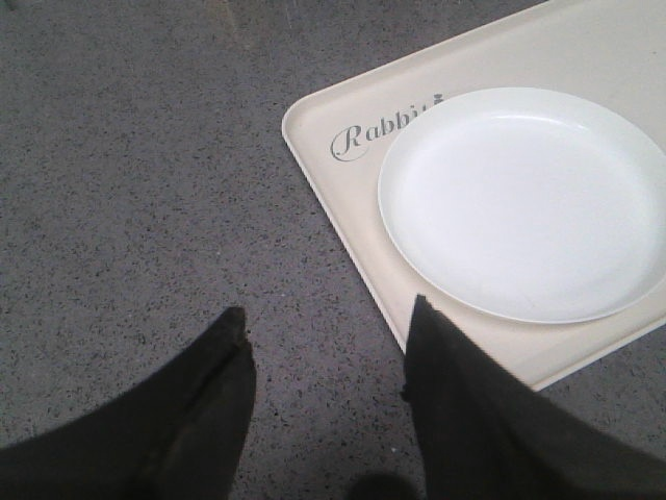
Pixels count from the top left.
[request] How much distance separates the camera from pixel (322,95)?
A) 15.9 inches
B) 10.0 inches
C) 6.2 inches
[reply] A) 15.9 inches
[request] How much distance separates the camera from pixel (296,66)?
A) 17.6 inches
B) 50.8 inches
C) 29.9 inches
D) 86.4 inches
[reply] A) 17.6 inches
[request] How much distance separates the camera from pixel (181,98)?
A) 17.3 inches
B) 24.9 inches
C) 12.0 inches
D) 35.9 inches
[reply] A) 17.3 inches
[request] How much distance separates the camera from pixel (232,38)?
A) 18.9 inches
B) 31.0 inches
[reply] A) 18.9 inches
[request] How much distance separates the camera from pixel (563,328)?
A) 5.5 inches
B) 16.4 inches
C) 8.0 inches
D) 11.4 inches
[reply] D) 11.4 inches
